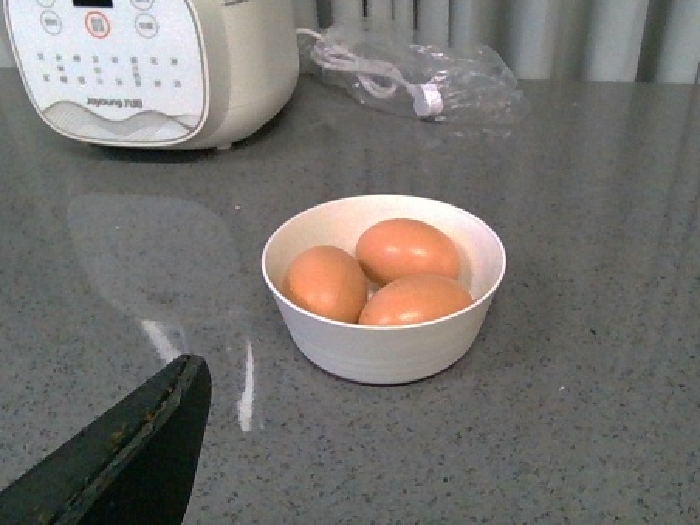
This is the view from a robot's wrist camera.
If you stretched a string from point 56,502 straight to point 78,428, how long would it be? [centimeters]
I'd say 22.7 centimeters.

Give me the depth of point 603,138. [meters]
That's 0.533 meters.

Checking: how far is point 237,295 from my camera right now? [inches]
Estimated at 13.9 inches.

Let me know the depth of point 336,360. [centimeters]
About 27.8 centimeters from the camera.

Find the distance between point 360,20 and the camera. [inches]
25.8 inches or so.

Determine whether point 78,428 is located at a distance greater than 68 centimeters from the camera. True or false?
False.

